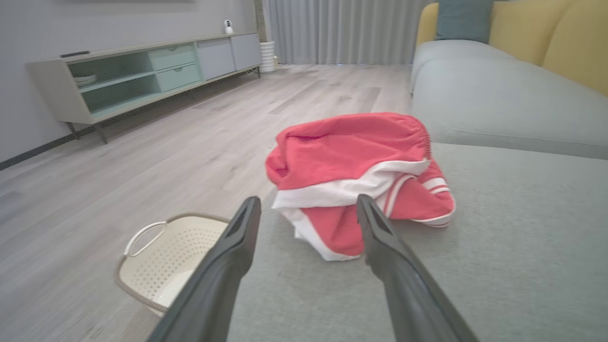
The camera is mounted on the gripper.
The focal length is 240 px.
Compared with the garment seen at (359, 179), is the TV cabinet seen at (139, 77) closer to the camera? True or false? false
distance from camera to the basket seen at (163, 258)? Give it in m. I'd estimate 0.619 meters.
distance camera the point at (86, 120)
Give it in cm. It's about 141.9 centimeters away.
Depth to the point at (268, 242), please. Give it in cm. Looks like 26.8 centimeters.
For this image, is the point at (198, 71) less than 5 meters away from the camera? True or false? true
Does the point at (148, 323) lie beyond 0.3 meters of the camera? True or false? true
